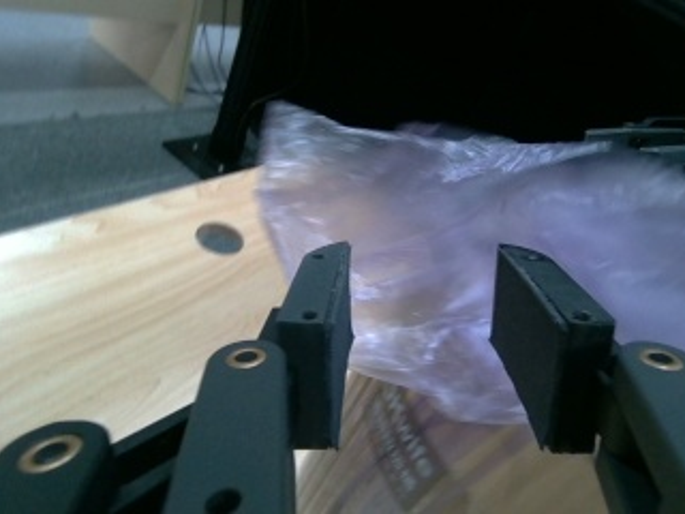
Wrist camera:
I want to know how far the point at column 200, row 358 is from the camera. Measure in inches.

15.3 inches

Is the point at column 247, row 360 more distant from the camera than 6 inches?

no

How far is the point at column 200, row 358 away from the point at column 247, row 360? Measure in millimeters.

337 millimeters

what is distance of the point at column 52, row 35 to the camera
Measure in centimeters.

201.8 centimeters

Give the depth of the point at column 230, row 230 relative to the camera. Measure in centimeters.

51.8 centimeters

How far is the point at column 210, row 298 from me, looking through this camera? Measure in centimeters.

43.9 centimeters

